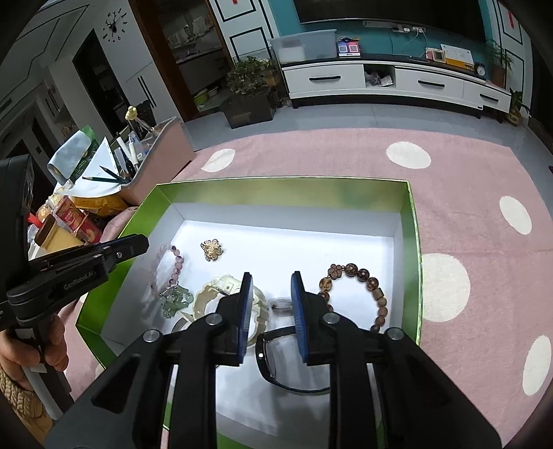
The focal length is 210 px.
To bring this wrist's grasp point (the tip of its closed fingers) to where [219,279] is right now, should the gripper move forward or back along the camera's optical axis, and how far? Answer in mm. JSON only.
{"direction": "forward", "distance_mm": 37}

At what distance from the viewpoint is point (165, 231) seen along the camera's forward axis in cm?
25.7

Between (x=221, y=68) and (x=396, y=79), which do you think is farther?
(x=221, y=68)

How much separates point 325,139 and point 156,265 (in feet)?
1.034

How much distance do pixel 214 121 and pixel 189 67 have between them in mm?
1319

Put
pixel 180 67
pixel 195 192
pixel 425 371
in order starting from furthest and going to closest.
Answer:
pixel 180 67 → pixel 195 192 → pixel 425 371

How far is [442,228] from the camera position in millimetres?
174

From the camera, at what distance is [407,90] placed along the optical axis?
1.097m

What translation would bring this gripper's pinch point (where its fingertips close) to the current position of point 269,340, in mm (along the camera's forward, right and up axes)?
(16, -5, -52)

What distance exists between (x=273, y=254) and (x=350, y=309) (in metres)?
0.093

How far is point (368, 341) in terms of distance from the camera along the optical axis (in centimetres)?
6.6

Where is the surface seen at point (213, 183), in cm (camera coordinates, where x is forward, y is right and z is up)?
(20.4, -6.0, 4.0)

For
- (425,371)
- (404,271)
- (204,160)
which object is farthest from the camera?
(204,160)

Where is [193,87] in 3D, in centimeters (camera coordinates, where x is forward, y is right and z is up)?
(239.2, -112.9, 192.3)

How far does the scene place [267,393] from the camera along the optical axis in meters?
0.128

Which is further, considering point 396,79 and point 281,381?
point 396,79

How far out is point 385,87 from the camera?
3.848 feet

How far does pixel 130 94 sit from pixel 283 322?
319.7 cm

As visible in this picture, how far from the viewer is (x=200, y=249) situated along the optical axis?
0.245 m

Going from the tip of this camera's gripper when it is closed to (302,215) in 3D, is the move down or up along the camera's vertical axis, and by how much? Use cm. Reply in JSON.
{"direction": "up", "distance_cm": 4.5}

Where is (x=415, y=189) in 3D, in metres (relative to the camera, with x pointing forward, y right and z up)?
(0.215, 0.172, 0.042)

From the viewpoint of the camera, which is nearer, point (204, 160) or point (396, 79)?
point (204, 160)

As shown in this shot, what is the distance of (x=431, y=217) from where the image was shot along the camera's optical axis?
0.186 metres

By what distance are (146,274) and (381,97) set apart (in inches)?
68.97

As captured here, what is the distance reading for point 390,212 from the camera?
6.39 inches

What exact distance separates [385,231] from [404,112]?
1.538 m

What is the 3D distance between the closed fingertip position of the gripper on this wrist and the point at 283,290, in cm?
6.2
